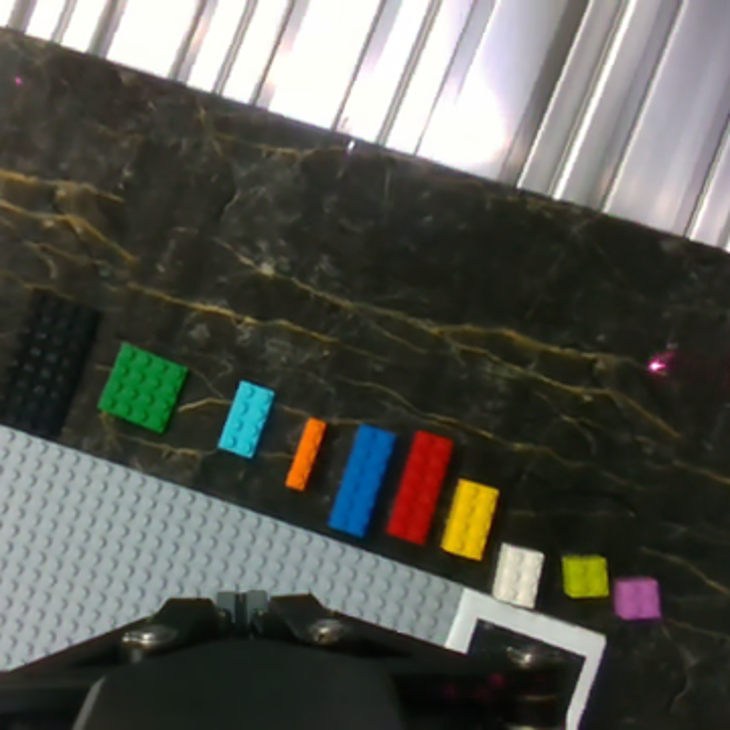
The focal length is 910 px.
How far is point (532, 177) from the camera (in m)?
0.419
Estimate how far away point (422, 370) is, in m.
0.415
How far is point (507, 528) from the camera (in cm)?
41.1
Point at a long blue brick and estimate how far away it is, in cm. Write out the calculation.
Location: (376, 443)
Edge pixels: (345, 531), (378, 429)
Span in the image = √((378 − 345)² + (531 − 429)²) = 107 px
Actual span ≈ 4.7 cm
Depth = focal length × actual span ÷ span in the image = 910 × 4.7 ÷ 107 = 40.0 cm
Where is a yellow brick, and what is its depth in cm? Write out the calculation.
Location: (475, 497)
Edge pixels: (460, 554), (479, 485)
Span in the image = √((479 − 460)² + (554 − 485)²) = 72 px
Actual span ≈ 3.1 cm
Depth = focal length × actual span ÷ span in the image = 910 × 3.1 ÷ 72 = 39.2 cm
